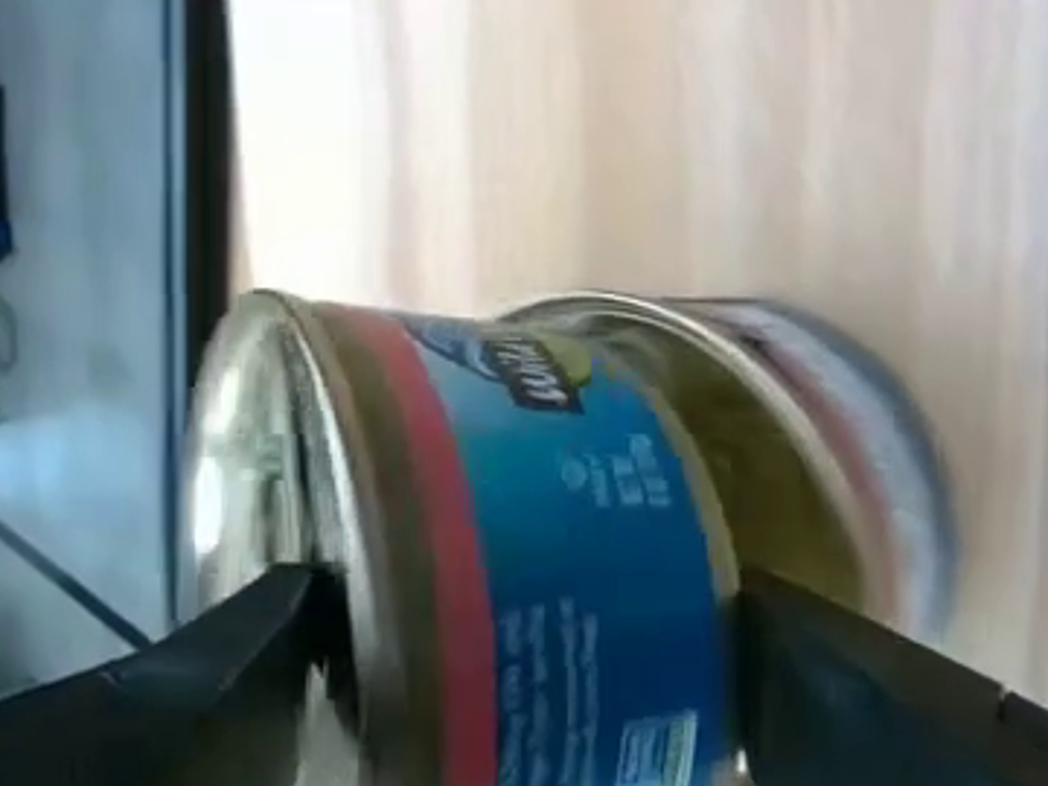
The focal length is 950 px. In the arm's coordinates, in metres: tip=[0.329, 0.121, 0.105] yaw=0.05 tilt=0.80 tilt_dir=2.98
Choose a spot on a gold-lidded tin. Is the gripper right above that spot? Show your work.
Gold-lidded tin: at (443, 455)
Spot straight below the gripper: (523, 618)
Gap right in the image ≈ 0.002 m
Gap up in the image ≈ 0.021 m
Image right, in the arm's axes = (cos(yaw), sin(yaw)) = (cos(0.05), sin(0.05)) = (0.999, 0.050)
Image up, in the arm's axes = (-sin(yaw), cos(yaw)) = (-0.050, 0.999)
Move = gap right × image right + gap up × image up = 0.002 × (0.999, 0.050) + 0.021 × (-0.050, 0.999) = (0.001, 0.021) m
Goal = tip + move = (0.329, 0.121) + (0.001, 0.021) = (0.330, 0.142) m
Distance to move = √(0.001² + 0.021²) = 0.021 m
Lined up (within 0.02 m)? 0.021 ≥ 0.02, so no
